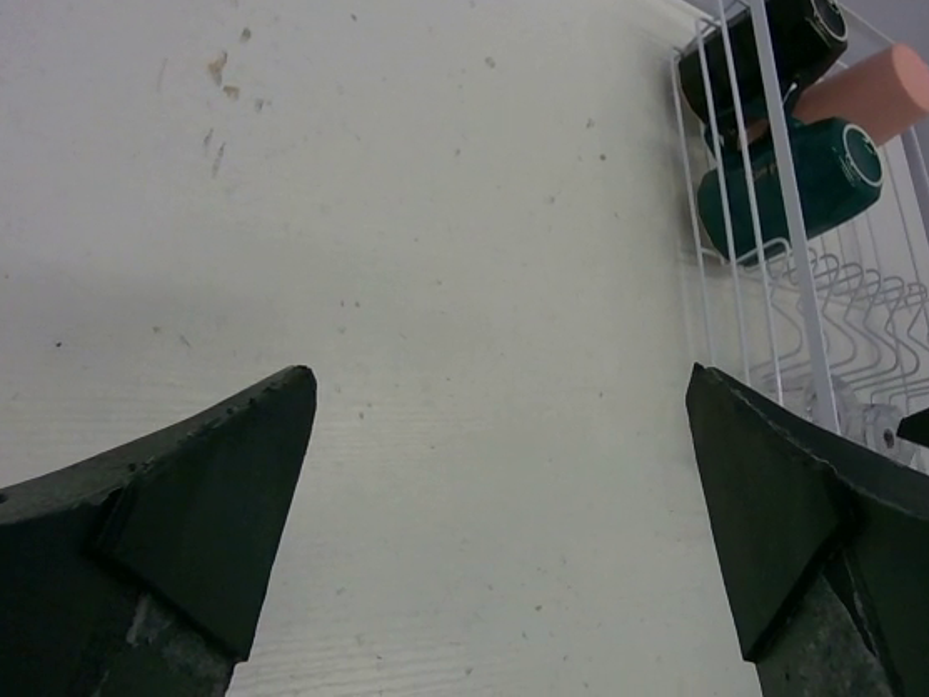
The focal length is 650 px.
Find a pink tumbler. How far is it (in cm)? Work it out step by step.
Position in the image: (884, 92)
Opposite edges: (849, 67), (886, 141)
Size in the image = √((886 − 849)² + (141 − 67)²) = 83 px
Real size ≈ 6.6 cm
Distance from the camera = focal length × real size ÷ size in the image = 650 × 6.6 ÷ 83 = 51.7 cm
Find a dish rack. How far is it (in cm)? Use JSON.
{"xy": [841, 322], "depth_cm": 62.3}
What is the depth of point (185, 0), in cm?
33.6
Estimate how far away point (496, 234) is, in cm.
41.1
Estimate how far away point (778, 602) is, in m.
0.097
